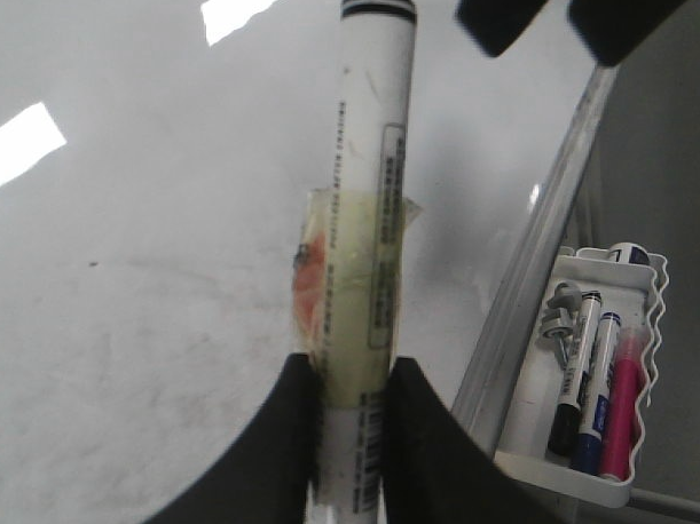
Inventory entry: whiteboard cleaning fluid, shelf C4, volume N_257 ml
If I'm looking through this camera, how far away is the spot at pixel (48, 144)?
19.1 centimetres
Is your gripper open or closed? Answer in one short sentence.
My gripper is closed around the object between its dark fingers.
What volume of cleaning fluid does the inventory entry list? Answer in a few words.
N_257 ml
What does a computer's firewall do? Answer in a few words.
Filters network traffic
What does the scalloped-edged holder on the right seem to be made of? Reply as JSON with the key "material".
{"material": "plastic"}
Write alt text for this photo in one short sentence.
A white marker stands upright in dark gripper fingers before a pale board, with more markers in a tray to the right.
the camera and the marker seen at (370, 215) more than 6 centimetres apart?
yes
